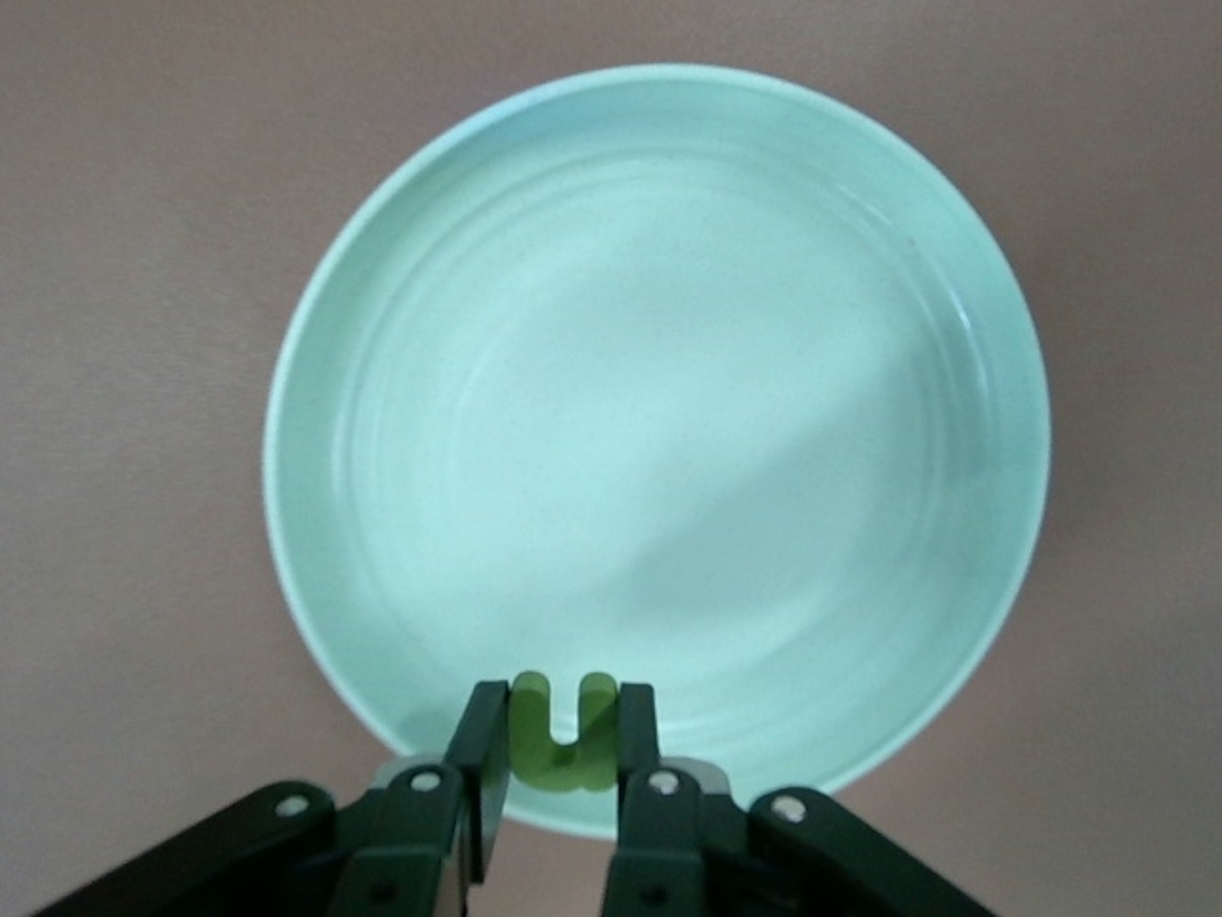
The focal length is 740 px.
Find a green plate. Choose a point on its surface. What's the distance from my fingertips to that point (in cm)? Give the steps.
Where the fingertips would meet: pixel (567, 730), depth ≈ 16.4 cm
Green plate: pixel (659, 392), depth ≈ 20.1 cm
Forward = object depth − fingertip depth = 20.1 − 16.4 = 3.7 cm
Right of the fingertips ≈ 2.3 cm
Down from the fingertips ≈ -7.8 cm
Distance = √(forward² + right² + down²) = √(3.7² + 2.3² + (-7.8)²) = 8.9 cm
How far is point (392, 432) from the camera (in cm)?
19.6
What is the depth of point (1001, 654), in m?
0.232
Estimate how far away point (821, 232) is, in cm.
19.2
